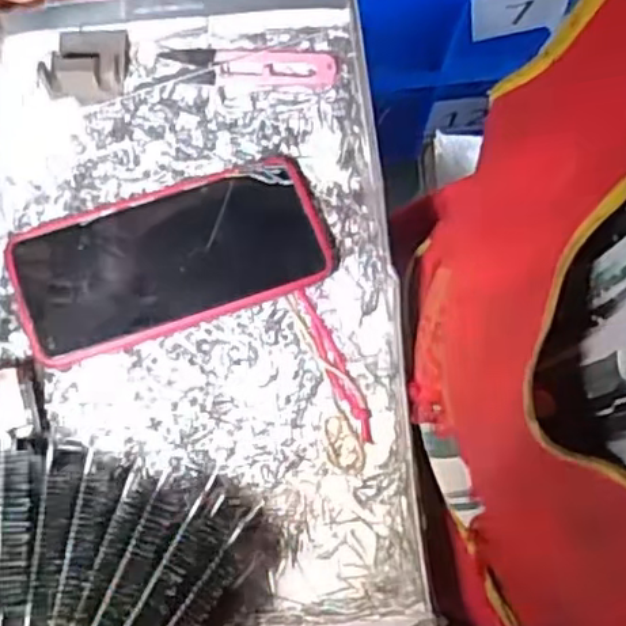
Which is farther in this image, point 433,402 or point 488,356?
point 433,402

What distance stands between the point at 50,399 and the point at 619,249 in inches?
10.81

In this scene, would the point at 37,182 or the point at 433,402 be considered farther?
the point at 37,182

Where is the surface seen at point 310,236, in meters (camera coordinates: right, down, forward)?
(-0.002, -0.041, 0.442)

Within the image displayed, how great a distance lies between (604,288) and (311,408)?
0.579 feet

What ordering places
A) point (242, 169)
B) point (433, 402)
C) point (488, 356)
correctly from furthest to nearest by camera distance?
point (242, 169) > point (433, 402) > point (488, 356)

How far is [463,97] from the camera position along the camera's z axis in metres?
1.02

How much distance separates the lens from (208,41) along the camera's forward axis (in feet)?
1.59

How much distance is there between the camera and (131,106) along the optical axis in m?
0.47

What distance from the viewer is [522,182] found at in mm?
324

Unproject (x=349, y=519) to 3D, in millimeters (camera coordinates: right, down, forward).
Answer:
(19, 107, 425)

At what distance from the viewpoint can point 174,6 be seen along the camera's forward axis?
46.7cm

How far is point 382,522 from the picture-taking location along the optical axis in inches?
16.75

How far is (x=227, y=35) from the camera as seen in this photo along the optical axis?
1.594 ft

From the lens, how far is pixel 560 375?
34.7 cm

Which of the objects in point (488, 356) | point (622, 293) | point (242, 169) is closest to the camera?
point (622, 293)

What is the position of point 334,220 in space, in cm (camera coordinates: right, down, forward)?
(1.2, -5.2, 46.6)

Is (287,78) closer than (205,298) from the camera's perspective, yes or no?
No

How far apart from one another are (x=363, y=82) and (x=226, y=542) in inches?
10.95

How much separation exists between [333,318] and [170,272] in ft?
0.30

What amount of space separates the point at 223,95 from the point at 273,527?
243 millimetres

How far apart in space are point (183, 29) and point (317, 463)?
0.26 meters

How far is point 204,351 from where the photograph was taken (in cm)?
43.6
